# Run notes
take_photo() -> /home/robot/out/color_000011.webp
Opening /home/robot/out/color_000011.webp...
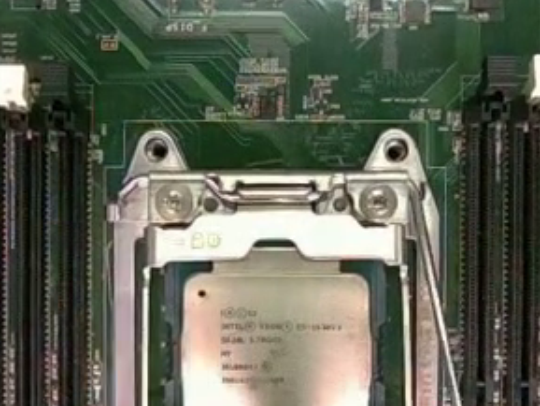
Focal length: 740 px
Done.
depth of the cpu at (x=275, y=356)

0.167 m or so.

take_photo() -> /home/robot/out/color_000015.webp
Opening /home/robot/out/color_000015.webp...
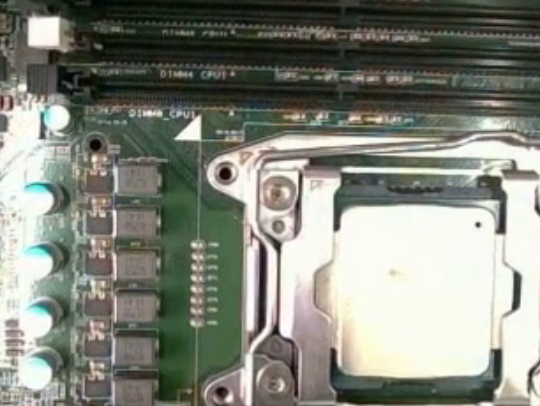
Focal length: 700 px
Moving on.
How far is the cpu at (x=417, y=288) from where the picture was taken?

Around 0.173 m.

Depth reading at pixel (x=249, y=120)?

Around 0.177 m.

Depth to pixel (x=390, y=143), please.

0.178 m or so.

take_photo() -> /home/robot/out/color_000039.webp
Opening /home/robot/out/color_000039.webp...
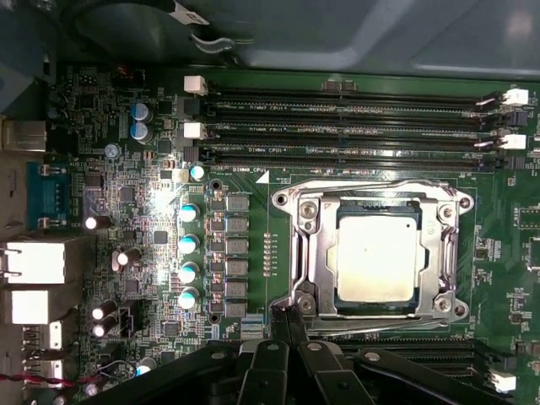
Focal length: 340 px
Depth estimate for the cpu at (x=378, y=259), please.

Maybe 0.164 m.

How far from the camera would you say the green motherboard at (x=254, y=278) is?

Approximately 0.170 m.

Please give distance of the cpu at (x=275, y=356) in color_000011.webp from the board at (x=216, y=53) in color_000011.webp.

~0.073 m

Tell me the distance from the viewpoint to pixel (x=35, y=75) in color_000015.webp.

Its depth is about 0.154 m.

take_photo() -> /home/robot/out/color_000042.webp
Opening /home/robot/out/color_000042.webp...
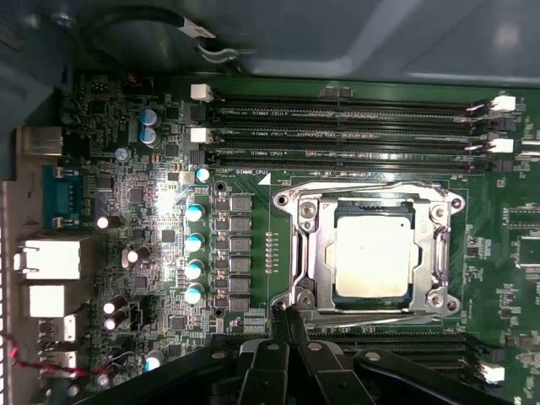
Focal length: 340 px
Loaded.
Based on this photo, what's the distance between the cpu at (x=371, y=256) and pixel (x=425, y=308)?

Best guess: 0.042 m.

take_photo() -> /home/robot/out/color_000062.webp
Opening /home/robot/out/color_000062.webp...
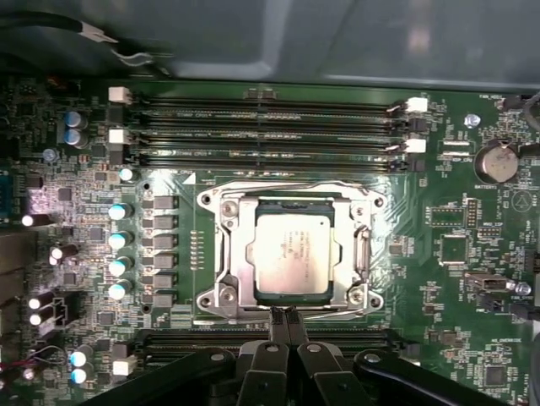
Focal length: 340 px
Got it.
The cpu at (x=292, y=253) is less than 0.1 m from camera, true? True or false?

False

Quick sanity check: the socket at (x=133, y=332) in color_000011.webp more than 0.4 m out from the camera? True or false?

False

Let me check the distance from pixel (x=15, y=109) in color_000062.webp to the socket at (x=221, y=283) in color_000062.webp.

It's about 0.144 m.

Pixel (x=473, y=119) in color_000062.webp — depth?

Depth: 0.186 m.

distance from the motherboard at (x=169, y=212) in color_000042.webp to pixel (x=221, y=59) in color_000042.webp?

About 0.079 m apart.

